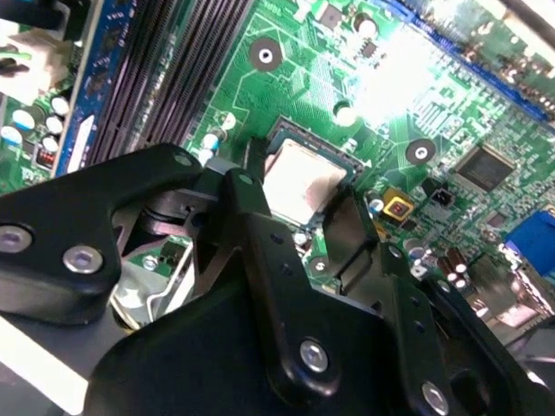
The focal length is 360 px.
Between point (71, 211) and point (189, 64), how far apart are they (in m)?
0.079

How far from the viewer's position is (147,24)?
0.119 metres

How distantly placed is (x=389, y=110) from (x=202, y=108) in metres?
0.074

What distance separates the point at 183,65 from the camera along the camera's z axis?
0.423 ft

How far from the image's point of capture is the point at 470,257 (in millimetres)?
183

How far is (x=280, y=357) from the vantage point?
2.39 inches

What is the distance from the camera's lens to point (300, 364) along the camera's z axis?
60 mm

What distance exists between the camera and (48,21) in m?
0.099

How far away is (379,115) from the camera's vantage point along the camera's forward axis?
0.464 feet

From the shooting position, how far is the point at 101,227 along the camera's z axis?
0.071 metres

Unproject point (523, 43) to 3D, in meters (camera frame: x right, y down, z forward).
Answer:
(0.043, -0.029, 0.062)

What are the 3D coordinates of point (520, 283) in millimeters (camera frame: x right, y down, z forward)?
(118, 37, 173)

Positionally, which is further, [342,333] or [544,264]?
[544,264]

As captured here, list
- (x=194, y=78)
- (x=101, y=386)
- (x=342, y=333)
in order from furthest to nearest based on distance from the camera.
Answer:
(x=194, y=78)
(x=342, y=333)
(x=101, y=386)

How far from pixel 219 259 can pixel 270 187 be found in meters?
0.061

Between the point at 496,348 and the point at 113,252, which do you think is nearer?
the point at 113,252

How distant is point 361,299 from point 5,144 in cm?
15.8

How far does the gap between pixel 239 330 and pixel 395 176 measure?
0.113 m

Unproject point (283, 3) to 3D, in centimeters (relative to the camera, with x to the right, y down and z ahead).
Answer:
(0.2, -7.0, 11.9)

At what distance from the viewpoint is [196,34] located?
0.123 meters

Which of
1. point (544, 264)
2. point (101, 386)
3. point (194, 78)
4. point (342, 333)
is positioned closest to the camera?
point (101, 386)

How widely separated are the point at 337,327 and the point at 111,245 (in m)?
0.051

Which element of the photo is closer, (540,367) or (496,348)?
(496,348)
